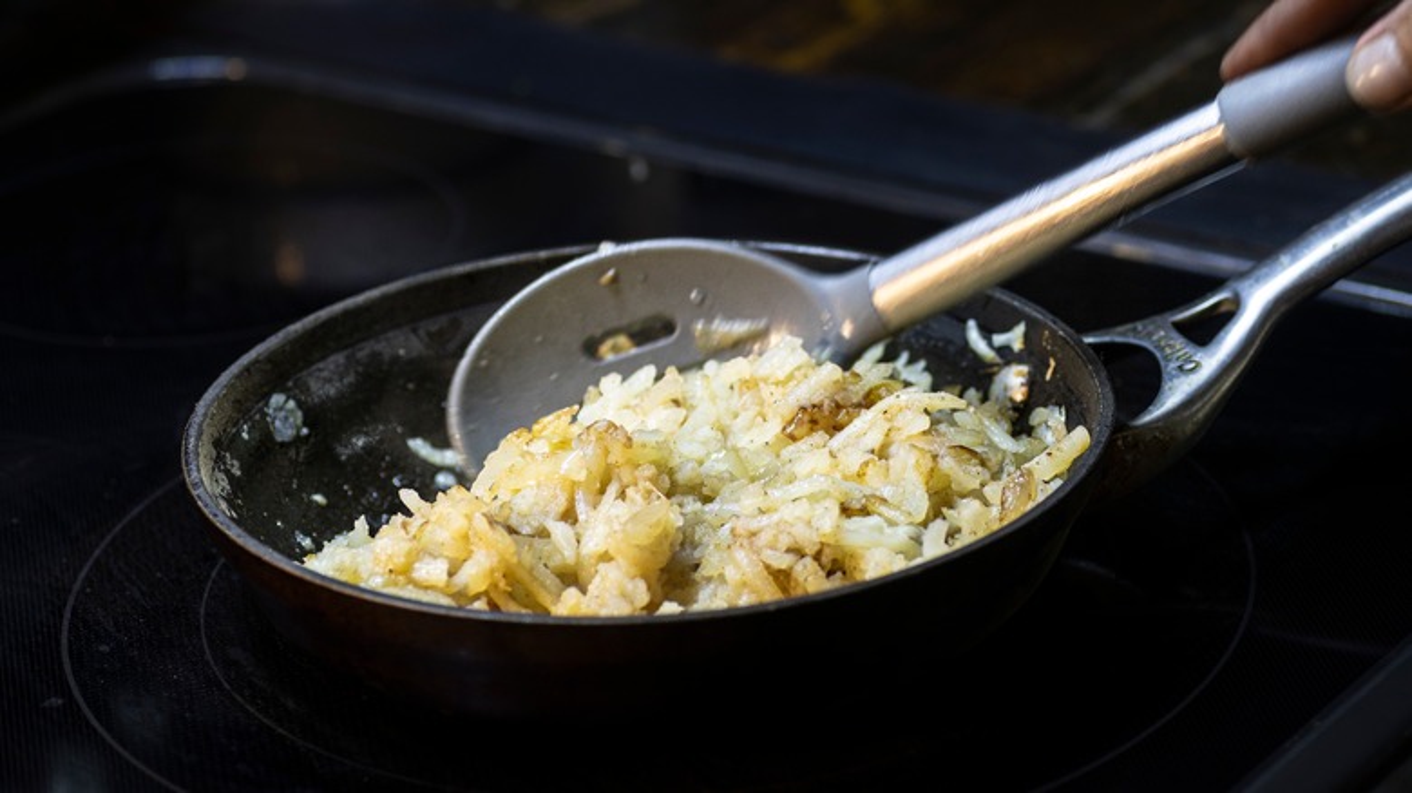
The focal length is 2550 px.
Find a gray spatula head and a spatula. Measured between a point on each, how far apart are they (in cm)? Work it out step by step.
Gray spatula head: pixel (632, 326), depth ≈ 59.3 cm
Spatula: pixel (860, 301), depth ≈ 56.3 cm
Offset across the image ≈ 5.1 cm
Depth offset = 59.3 - 56.3 = 3.0 cm
Straight-line distance = √(offset across the image² + depth offset²) = √(5.1² + 3.0²) = 5.9 cm
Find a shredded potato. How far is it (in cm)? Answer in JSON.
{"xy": [723, 491], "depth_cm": 53.3}
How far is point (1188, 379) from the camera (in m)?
0.55
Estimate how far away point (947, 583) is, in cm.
47.1
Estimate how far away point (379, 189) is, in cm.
77.5
